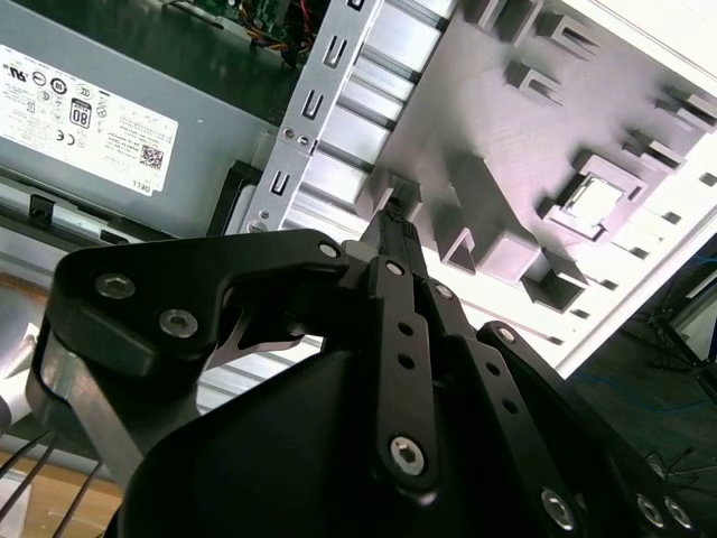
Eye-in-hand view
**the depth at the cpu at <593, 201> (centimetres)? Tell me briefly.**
The cpu at <593, 201> has a depth from the camera of 36.1 centimetres.

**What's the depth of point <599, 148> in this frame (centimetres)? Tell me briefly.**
Point <599, 148> has a depth from the camera of 35.1 centimetres.

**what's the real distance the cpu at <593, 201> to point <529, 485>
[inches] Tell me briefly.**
From the cpu at <593, 201> to point <529, 485> it is 13.8 inches.

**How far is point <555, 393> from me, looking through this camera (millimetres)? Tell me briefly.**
Along the camera's viewing axis, point <555, 393> is 103 millimetres out.

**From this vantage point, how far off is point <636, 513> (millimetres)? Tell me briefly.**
The range from the camera to point <636, 513> is 75 millimetres.

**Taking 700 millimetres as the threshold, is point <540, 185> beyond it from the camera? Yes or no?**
No

